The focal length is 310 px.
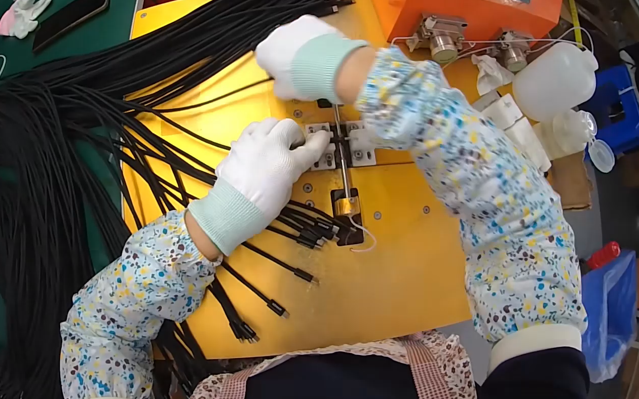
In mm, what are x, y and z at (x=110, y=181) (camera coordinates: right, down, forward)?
(-243, -25, 306)

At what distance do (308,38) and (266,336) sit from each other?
0.295m

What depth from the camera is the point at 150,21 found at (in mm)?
333

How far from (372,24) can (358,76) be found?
205 mm

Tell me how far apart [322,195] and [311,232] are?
0.042m

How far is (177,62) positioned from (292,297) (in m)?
0.306

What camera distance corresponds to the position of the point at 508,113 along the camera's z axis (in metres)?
0.312

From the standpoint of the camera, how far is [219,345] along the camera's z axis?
0.973ft

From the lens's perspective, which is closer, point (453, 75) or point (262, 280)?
point (262, 280)

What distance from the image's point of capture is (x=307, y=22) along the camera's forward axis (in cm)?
25.5

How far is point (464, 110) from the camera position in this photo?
0.211 m

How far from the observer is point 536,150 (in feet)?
1.020

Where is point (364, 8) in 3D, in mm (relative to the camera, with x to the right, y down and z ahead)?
(68, -265, 370)

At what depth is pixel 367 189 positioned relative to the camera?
0.335 metres

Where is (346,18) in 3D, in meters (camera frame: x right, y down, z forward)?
(0.042, -0.243, 0.366)

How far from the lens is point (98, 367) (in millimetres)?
187

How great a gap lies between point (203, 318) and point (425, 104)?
0.292m

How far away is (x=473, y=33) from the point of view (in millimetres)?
325

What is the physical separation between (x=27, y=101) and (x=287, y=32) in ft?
1.290
